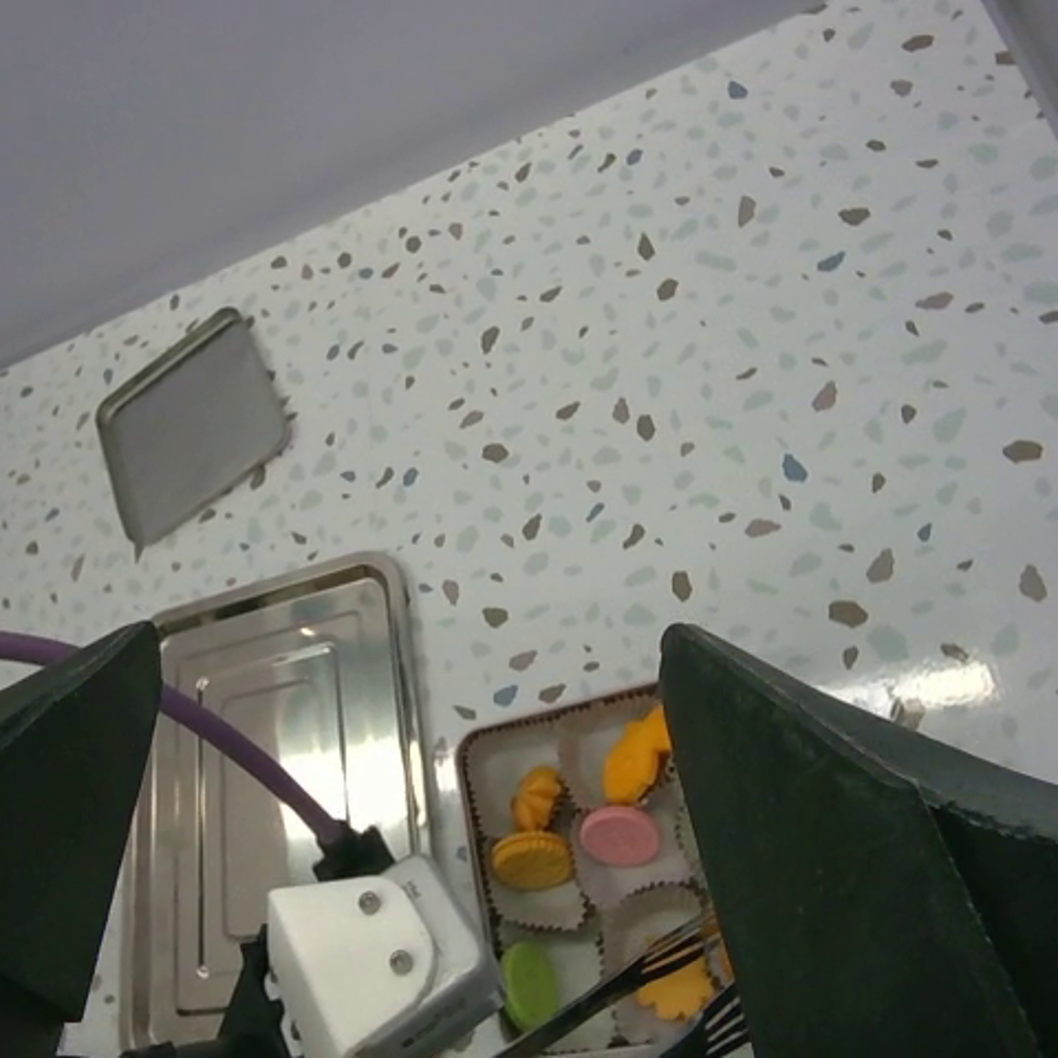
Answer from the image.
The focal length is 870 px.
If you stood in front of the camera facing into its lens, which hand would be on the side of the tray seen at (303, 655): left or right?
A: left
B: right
B
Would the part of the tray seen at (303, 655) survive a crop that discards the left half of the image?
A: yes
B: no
B
